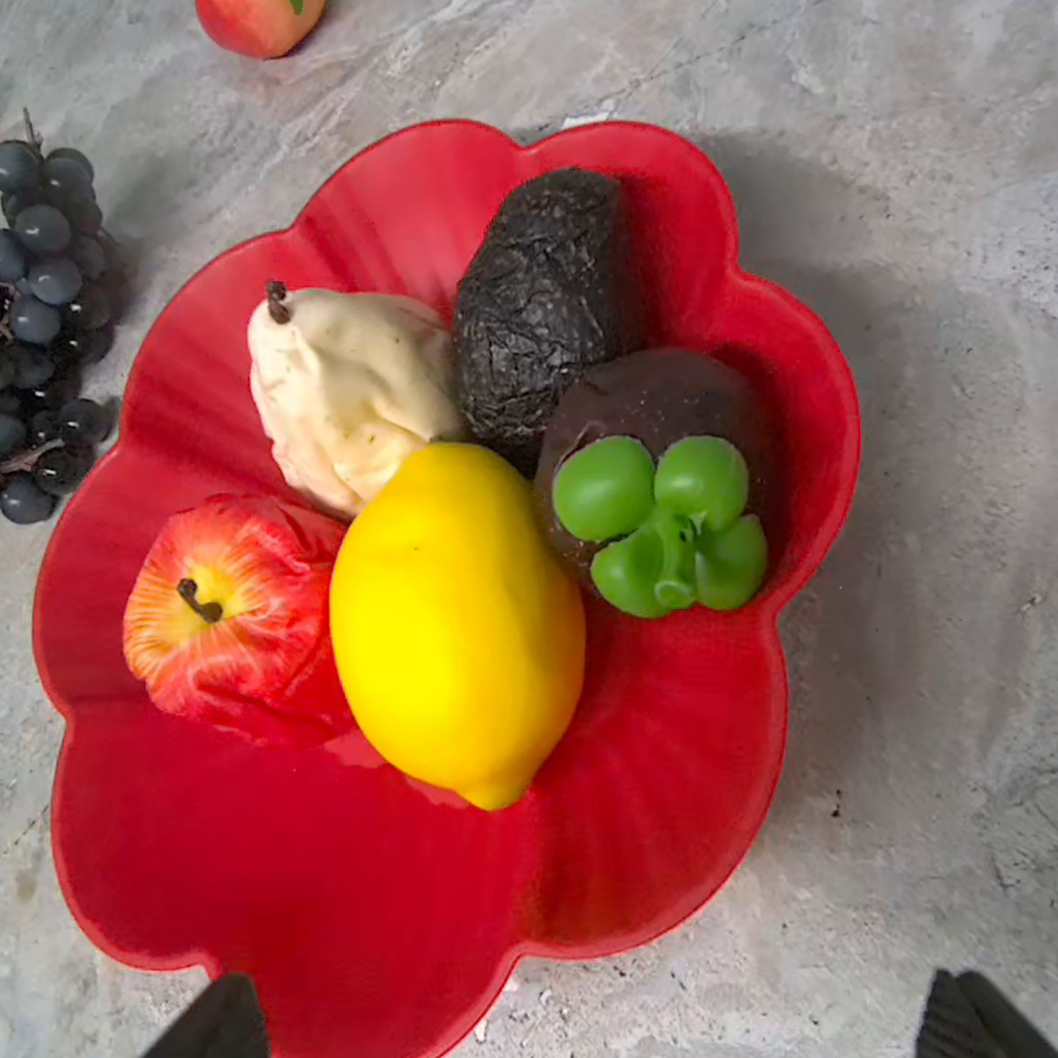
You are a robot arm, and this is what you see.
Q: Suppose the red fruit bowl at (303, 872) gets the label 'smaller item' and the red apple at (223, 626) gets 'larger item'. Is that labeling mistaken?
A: Yes
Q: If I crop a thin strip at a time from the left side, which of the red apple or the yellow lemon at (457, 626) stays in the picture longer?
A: The yellow lemon
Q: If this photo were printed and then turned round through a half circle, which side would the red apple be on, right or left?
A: Right
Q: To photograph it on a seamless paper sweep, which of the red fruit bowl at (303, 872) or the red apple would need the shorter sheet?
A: The red apple
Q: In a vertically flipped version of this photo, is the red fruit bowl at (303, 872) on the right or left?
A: Left
